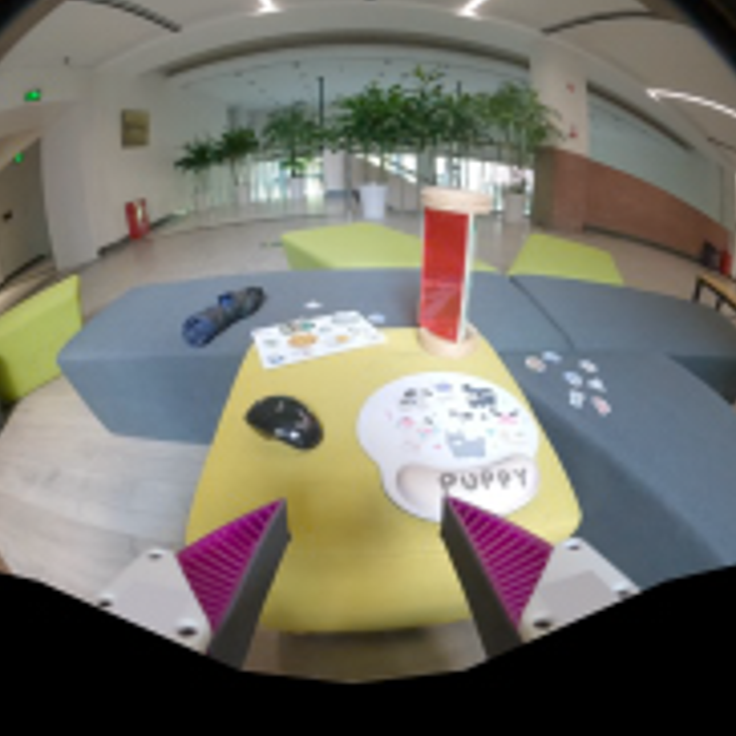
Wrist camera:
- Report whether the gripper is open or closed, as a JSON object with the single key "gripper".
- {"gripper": "open"}
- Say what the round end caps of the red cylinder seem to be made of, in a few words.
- Light-coloured wood
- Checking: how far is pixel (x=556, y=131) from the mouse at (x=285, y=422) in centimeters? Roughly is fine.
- It comes to 504 cm.
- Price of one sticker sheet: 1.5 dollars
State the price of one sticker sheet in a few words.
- 1.5 dollars
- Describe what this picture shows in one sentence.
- A gripper reaches toward a yellow padded surface holding a black mouse, a mouse pad and a red cylinder, with grey and green seats and potted plants in a bright lobby behind.
